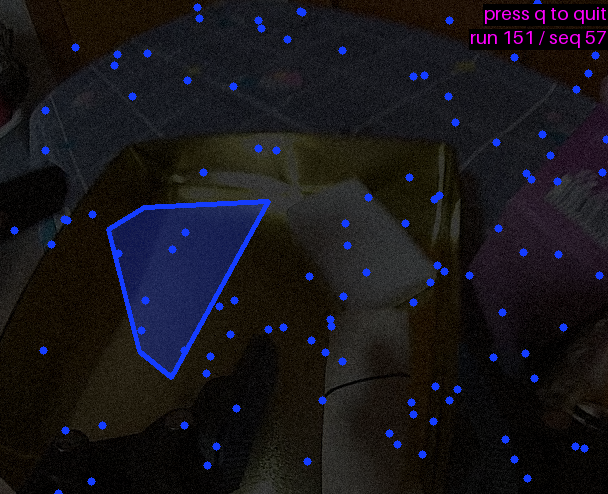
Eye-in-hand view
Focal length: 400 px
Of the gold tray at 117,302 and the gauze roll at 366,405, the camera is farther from the gold tray.
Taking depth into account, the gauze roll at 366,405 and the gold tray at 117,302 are 20 cm apart.
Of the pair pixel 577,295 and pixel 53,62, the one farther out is pixel 53,62.
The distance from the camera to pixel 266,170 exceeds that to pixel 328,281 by 7 cm.
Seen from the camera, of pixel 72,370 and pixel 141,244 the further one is pixel 141,244.
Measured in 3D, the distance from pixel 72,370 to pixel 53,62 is 171 cm.
